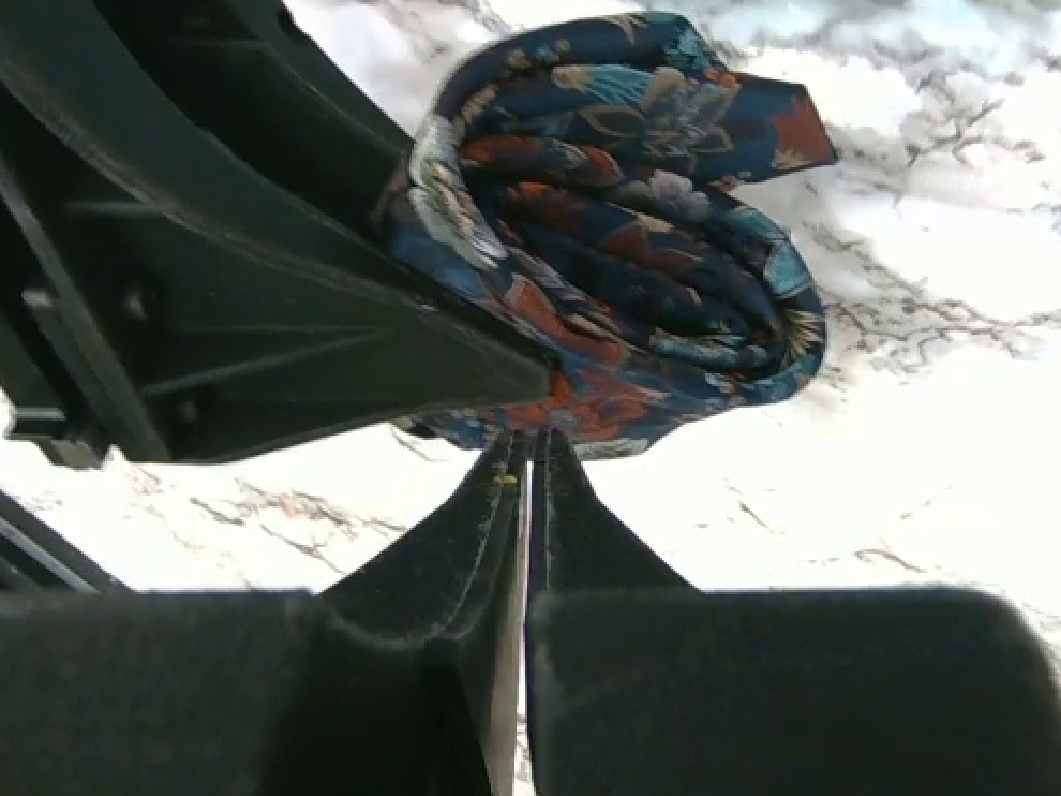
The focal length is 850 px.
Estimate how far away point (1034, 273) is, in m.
0.227
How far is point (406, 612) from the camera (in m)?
0.072
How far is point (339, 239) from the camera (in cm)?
15.2
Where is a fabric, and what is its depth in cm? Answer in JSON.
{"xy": [556, 194], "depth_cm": 16.2}
